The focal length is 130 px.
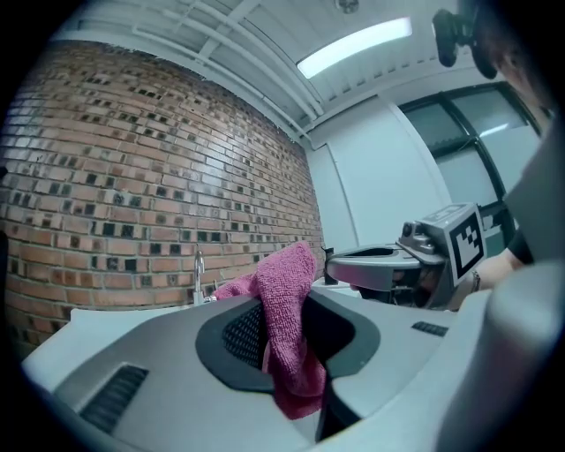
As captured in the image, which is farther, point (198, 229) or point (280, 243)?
point (280, 243)

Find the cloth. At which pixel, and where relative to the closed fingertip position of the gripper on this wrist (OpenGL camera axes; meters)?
[287, 327], offset (-0.006, -0.019, 0.029)

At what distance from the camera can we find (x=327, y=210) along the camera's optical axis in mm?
1645

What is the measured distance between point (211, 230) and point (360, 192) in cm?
152.5

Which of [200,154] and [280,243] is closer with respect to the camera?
[200,154]

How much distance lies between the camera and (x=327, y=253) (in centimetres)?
101.7

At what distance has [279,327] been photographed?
80 mm

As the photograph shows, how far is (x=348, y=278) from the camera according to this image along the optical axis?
12.3 centimetres

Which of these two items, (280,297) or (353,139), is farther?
(353,139)

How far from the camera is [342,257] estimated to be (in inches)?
5.60

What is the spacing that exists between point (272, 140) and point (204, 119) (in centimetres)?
74.3

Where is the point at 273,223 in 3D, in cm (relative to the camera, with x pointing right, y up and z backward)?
(-7.9, 0.6, -96.6)

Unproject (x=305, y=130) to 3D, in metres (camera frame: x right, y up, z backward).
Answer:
(0.333, 1.446, -1.771)

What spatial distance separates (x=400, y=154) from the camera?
111.9 centimetres

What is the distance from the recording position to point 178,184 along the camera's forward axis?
20.03 inches

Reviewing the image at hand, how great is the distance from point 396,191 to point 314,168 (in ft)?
3.648

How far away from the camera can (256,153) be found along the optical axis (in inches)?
39.44

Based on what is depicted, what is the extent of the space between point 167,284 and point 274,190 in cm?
93.5
